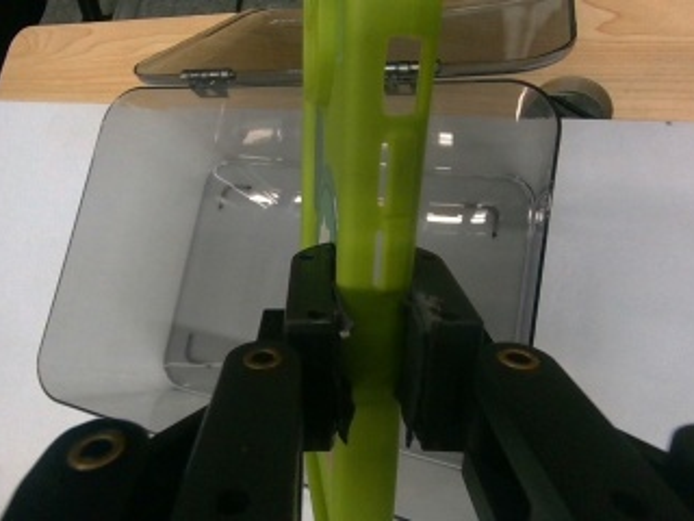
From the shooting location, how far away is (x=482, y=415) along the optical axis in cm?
7.3

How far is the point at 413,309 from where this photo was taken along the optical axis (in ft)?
0.28

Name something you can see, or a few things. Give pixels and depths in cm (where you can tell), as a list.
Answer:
- green package [367,163]: 7.9 cm
- clear bin [74,302]

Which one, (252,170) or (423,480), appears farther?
(252,170)

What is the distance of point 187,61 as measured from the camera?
26.1cm

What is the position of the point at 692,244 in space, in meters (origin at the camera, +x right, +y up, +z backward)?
(0.172, 0.008, -0.246)

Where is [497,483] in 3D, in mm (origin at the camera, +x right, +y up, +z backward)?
(22, -32, -70)

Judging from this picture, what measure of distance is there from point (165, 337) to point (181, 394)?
0.134 feet

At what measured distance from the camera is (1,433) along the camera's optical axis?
1.153 ft

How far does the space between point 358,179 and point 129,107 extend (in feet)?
0.73

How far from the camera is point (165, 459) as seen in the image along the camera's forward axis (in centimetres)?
6.2

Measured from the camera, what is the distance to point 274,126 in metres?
0.33

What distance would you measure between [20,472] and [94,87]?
1.091 ft

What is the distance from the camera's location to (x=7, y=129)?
42.1 cm

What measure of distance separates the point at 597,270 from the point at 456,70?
13.3 centimetres

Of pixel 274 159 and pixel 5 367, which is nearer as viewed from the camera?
pixel 274 159

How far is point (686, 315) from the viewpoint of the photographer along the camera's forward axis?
0.788ft

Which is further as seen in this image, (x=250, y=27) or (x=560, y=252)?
(x=250, y=27)
